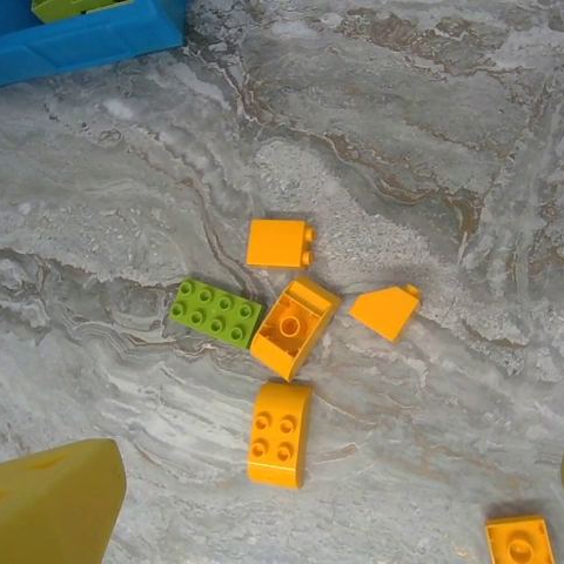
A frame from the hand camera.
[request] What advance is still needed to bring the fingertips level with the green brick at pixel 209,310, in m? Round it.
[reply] 0.21 m.
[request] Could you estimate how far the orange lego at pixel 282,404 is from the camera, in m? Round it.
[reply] 0.28 m.
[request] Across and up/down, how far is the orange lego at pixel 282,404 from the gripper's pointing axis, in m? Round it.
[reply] 0.03 m to the left, then 0.12 m down.
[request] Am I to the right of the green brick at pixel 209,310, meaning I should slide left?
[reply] Yes.
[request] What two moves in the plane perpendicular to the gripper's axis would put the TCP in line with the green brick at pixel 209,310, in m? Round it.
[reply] 0.09 m to the left, then 0.08 m down.
